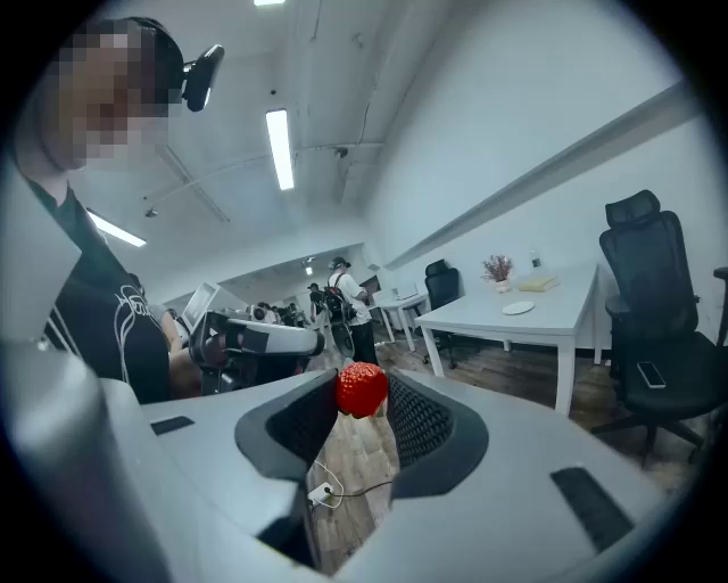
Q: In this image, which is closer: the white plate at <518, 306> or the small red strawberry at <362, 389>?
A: The small red strawberry
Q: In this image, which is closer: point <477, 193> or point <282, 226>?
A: Point <477, 193>
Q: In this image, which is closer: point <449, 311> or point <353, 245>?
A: Point <449, 311>
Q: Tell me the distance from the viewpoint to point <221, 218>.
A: 2.61 m
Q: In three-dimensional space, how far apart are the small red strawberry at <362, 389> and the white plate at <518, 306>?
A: 0.92 m
